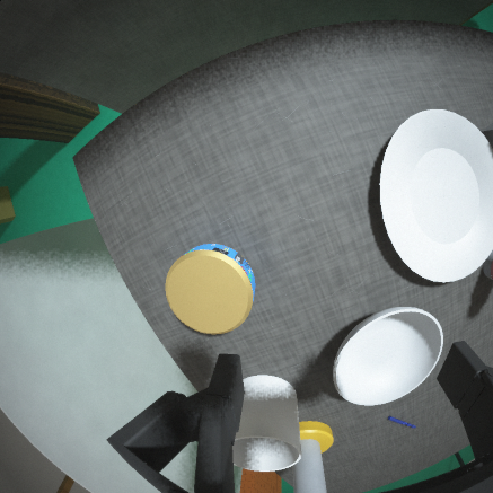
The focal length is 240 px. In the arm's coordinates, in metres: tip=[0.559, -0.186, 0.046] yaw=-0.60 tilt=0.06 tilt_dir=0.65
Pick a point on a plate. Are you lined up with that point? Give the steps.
Plate: pixel (441, 195)
Spot straight below the gripper: (312, 273)
Gap right in the image ~ 0.141 m
Gap up in the image ~ 0.089 m
Image right, in the arm's axes = (cos(yaw), sin(yaw)) = (cos(-0.60), sin(-0.60)) = (0.825, -0.565)
Image up, in the arm's axes = (-sin(yaw), cos(yaw)) = (0.565, 0.825)
Move = gap right * image right + gap up * image up = 0.141 * (0.825, -0.565) + 0.089 * (0.565, 0.825) = (0.167, -0.006) m
New position = tip + move = (0.559, -0.186) + (0.167, -0.006) = (0.726, -0.192) m
Length of the move = sqrt(0.167**2 + (-0.006)**2) = 0.167 m
Lined up (within 0.02 m)? 0.167 >= 0.02, so no
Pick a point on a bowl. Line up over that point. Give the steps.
Bowl: pixel (387, 355)
Spot straight below the gripper: (312, 273)
Gap right in the image ~ 0.103 m
Gap up in the image ~ -0.109 m
Image right, in the arm's axes = (cos(yaw), sin(yaw)) = (cos(-0.60), sin(-0.60)) = (0.825, -0.565)
Image up, in the arm's axes = (-sin(yaw), cos(yaw)) = (0.565, 0.825)
Move = gap right * image right + gap up * image up = 0.103 * (0.825, -0.565) + (-0.109) * (0.565, 0.825) = (0.023, -0.148) m
New position = tip + move = (0.559, -0.186) + (0.023, -0.148) = (0.582, -0.334) m
Length of the move = sqrt(0.023**2 + (-0.148)**2) = 0.150 m
Already lined up (within 0.02 m)? 0.150 >= 0.02, so no
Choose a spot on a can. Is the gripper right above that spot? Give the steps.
Can: pixel (211, 289)
Spot straight below the gripper: (312, 273)
Gap right in the image ~ -0.095 m
Gap up in the image ~ -0.002 m
Image right, in the arm's axes = (cos(yaw), sin(yaw)) = (cos(-0.60), sin(-0.60)) = (0.825, -0.565)
Image up, in the arm's axes = (-sin(yaw), cos(yaw)) = (0.565, 0.825)
Move = gap right * image right + gap up * image up = -0.095 * (0.825, -0.565) + (-0.002) * (0.565, 0.825) = (-0.080, 0.052) m
New position = tip + move = (0.559, -0.186) + (-0.080, 0.052) = (0.479, -0.134) m
Length of the move = sqrt((-0.080)**2 + 0.052**2) = 0.095 m
Lined up (within 0.02 m)? 0.095 >= 0.02, so no
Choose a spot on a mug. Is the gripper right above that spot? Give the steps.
Mug: pixel (270, 421)
Spot straight below the gripper: (312, 273)
Gap right in the image ~ -0.044 m
Gap up in the image ~ -0.134 m
Image right, in the arm's axes = (cos(yaw), sin(yaw)) = (cos(-0.60), sin(-0.60)) = (0.825, -0.565)
Image up, in the arm's axes = (-sin(yaw), cos(yaw)) = (0.565, 0.825)
Move = gap right * image right + gap up * image up = -0.044 * (0.825, -0.565) + (-0.134) * (0.565, 0.825) = (-0.112, -0.086) m
New position = tip + move = (0.559, -0.186) + (-0.112, -0.086) = (0.447, -0.272) m
Length of the move = sqrt((-0.112)**2 + (-0.086)**2) = 0.141 m
Lined up (within 0.02 m)? 0.141 >= 0.02, so no
